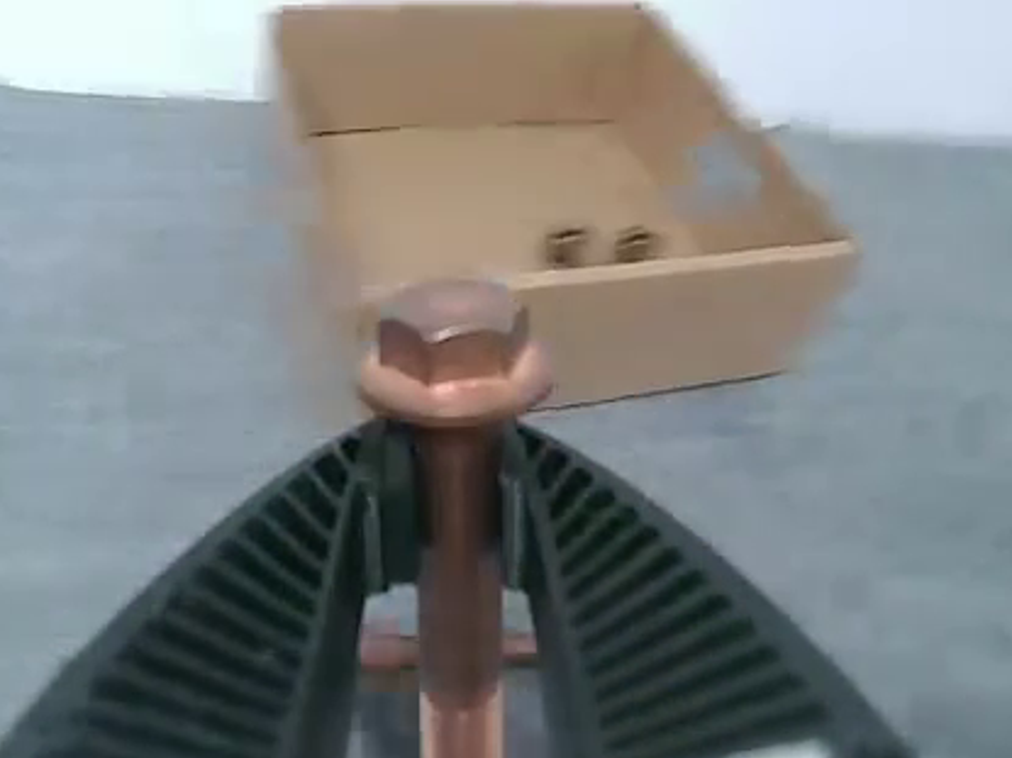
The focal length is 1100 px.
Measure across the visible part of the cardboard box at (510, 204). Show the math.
True span ≈ 20.4 cm
Opposite edges: (299, 208), (816, 199)
Span in the image = √((816 - 299)² + (208 - 199)²) = 517 px
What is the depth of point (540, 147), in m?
0.542
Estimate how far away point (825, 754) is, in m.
0.077
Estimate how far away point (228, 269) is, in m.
0.435
